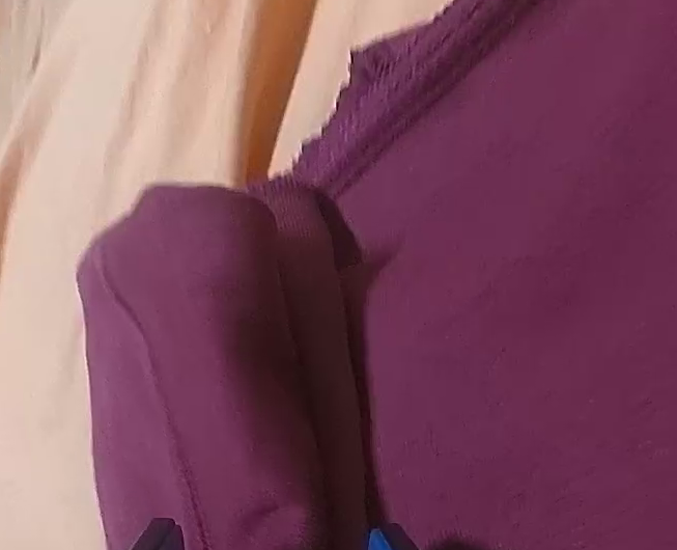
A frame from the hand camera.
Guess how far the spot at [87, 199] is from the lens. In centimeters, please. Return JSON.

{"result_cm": 38.6}

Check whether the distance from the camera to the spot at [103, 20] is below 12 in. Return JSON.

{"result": false}

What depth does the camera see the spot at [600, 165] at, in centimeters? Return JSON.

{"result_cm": 14.5}

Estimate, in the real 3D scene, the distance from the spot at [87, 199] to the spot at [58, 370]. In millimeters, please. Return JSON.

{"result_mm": 90}

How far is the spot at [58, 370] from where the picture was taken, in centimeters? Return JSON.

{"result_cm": 38.2}

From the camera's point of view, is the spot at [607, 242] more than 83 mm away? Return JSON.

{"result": true}

